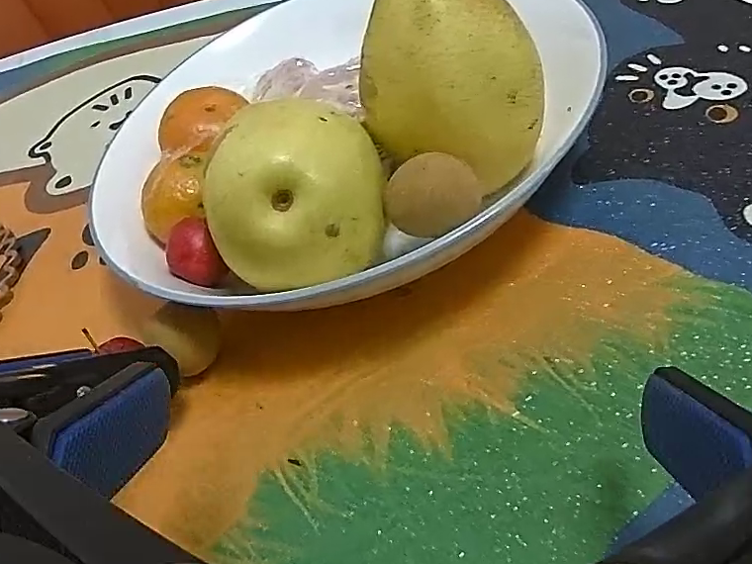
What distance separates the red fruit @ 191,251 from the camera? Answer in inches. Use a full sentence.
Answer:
In this image, the depth of the red fruit @ 191,251 is roughly 9.5 in.
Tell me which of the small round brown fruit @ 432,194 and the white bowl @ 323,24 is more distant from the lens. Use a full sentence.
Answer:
Comparing the white bowl @ 323,24 and the small round brown fruit @ 432,194, the more distant object is the white bowl.
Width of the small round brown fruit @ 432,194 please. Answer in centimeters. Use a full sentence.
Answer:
Width-wise, the small round brown fruit @ 432,194 comes in at 2.9 cm.
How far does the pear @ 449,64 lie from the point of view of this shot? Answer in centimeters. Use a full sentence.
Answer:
The distance between the lens and the pear @ 449,64 is 21.1 cm.
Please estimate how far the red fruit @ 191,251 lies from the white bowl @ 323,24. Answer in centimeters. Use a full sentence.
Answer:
The 3D distance between the red fruit @ 191,251 and the white bowl @ 323,24 comes to 15.4 cm.
